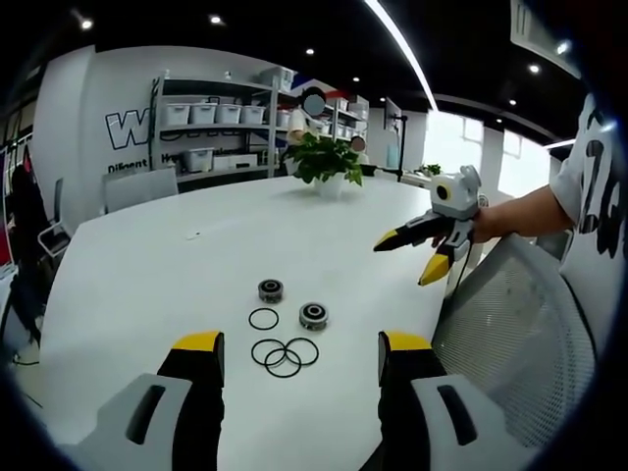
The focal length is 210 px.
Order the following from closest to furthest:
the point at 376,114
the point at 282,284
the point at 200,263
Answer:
the point at 282,284 → the point at 200,263 → the point at 376,114

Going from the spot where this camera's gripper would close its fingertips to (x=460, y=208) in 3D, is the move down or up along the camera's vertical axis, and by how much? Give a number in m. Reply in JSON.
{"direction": "up", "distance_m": 0.103}

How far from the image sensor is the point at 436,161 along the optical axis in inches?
173.96

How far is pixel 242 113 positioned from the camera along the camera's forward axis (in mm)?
2031

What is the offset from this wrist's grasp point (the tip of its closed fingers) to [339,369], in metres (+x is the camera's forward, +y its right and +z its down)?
(0.100, 0.032, 0.100)

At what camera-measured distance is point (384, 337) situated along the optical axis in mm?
99

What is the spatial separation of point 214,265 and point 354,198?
770mm

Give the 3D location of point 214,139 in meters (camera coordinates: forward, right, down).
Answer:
(2.406, -1.317, -1.367)

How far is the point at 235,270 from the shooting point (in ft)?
1.275

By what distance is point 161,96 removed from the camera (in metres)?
1.189

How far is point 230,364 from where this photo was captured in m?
0.207

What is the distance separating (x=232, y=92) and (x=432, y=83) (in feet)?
13.749

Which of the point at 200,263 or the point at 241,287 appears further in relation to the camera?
the point at 200,263

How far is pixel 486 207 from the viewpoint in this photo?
25.8cm

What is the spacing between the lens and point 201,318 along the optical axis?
0.874 ft

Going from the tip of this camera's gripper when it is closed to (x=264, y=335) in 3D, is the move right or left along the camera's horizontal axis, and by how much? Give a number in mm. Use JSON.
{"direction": "left", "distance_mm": 66}

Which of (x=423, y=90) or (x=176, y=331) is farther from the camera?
(x=423, y=90)

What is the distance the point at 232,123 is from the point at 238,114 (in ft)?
0.487

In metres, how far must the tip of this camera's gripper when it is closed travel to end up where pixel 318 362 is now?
0.144

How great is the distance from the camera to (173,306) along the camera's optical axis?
276 mm

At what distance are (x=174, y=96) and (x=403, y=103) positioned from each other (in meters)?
5.499

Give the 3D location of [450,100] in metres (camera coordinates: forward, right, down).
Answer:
(3.269, 3.378, -3.330)

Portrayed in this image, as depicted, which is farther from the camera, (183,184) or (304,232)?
(183,184)

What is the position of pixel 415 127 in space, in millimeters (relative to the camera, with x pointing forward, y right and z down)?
(4501, 2852, -3037)

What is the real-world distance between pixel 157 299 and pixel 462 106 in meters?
6.327

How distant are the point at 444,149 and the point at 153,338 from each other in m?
5.970

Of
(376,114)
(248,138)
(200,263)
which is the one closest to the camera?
(200,263)
